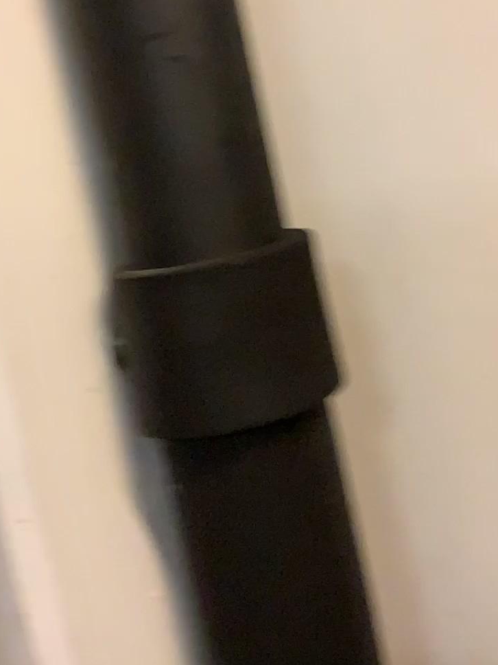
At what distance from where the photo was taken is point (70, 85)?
3.23ft

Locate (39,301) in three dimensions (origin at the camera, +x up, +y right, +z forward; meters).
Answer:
(0.03, -0.18, 0.96)

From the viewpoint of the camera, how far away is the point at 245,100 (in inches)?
37.2

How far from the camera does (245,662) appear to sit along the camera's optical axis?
1.02 meters

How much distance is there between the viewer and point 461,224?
1.11 meters

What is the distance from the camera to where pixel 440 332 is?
117 cm

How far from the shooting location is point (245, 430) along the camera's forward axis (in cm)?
96

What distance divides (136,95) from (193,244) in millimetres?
135

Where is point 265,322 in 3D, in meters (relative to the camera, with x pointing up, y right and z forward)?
(0.01, 0.01, 0.94)

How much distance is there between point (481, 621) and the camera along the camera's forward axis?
4.14ft

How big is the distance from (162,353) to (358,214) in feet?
1.08

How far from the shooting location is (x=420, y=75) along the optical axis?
3.56ft

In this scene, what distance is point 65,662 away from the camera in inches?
38.3

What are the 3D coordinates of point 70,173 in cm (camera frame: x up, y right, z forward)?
(15, -17, 101)
